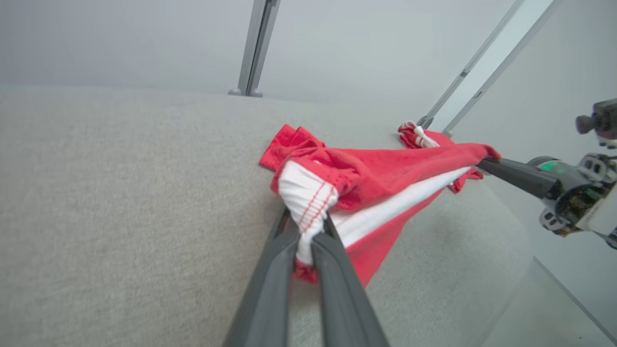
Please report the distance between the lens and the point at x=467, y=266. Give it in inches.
About 13.3 inches from the camera.
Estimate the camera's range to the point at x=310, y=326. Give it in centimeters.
The camera is 20.1 centimeters from the point at x=310, y=326.
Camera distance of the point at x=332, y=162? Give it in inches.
That's 4.6 inches.
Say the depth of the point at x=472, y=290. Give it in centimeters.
It's roughly 31.3 centimeters from the lens.
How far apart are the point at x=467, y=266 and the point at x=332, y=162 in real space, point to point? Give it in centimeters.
Close to 34.0 centimeters.
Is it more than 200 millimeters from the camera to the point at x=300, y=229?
no
